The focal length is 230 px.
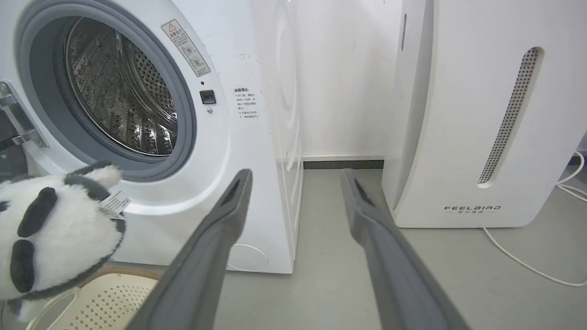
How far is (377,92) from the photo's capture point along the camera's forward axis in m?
0.80

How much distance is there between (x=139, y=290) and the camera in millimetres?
497

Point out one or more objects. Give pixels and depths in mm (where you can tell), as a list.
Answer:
- basket (105, 293): 489 mm
- plush toy (55, 233)

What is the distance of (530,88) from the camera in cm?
41.1

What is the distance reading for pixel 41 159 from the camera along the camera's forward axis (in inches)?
18.66

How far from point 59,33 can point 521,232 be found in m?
1.20

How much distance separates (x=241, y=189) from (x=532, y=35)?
56.3cm

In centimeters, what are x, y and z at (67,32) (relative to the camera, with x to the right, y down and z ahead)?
(-42.3, -24.6, 40.2)

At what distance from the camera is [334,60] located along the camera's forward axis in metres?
0.76

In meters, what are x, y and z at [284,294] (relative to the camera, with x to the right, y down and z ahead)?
(-0.019, 0.329, 0.563)

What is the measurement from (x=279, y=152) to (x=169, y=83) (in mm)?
213

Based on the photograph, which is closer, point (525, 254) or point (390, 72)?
point (525, 254)

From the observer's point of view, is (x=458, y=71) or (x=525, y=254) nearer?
(x=458, y=71)

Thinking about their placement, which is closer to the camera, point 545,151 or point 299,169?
point 545,151

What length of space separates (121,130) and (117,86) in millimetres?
147

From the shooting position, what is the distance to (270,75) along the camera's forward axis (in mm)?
362

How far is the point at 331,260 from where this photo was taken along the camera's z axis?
2.075 ft

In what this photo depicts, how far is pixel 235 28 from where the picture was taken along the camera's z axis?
288 mm
